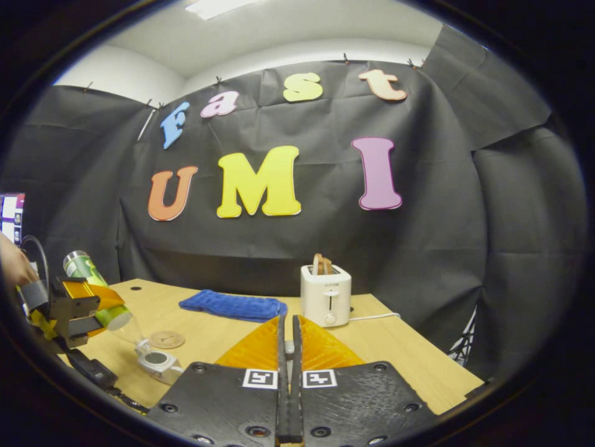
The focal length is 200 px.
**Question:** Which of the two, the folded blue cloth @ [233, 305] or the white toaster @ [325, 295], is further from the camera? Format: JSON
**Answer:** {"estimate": "folded blue cloth"}

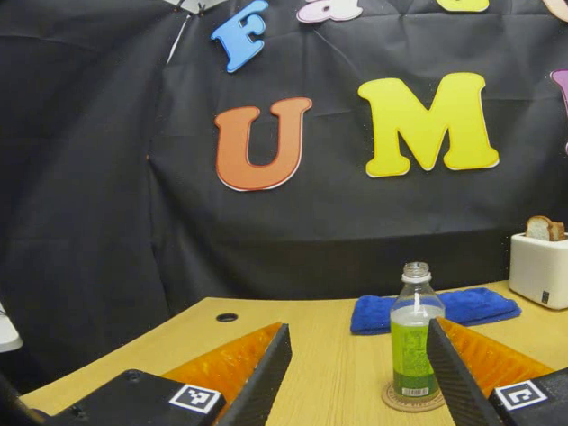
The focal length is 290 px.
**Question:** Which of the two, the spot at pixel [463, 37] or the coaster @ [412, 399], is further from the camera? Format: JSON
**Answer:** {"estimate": "spot at pixel [463, 37]"}

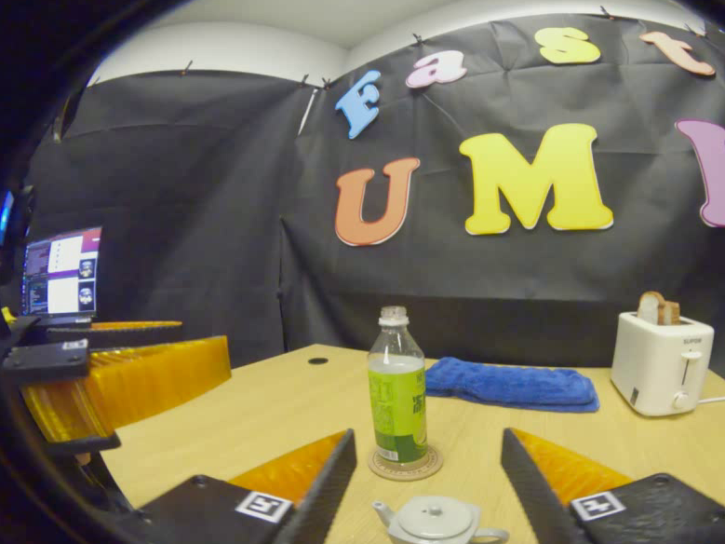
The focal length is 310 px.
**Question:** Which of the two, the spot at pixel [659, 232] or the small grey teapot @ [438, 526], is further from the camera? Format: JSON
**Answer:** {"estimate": "spot at pixel [659, 232]"}

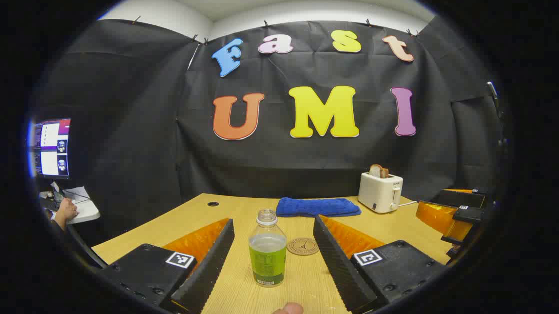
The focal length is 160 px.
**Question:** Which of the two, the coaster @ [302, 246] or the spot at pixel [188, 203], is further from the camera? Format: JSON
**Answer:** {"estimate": "spot at pixel [188, 203]"}

